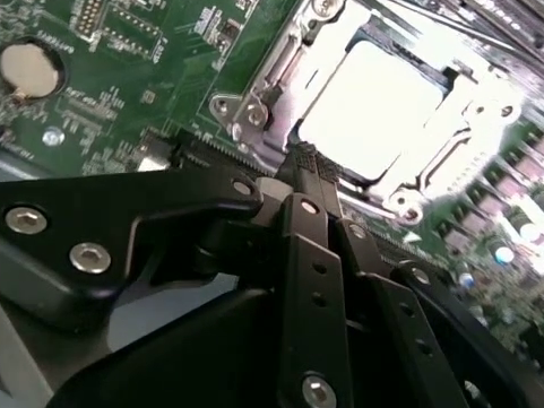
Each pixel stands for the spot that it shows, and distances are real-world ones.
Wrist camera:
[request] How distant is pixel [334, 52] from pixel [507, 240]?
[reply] Estimated: 11.9 centimeters.
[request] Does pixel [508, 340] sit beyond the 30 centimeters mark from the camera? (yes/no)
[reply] no
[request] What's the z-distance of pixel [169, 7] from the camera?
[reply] It's 15.4 centimeters away.
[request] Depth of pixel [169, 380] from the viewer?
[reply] About 6.3 centimeters.
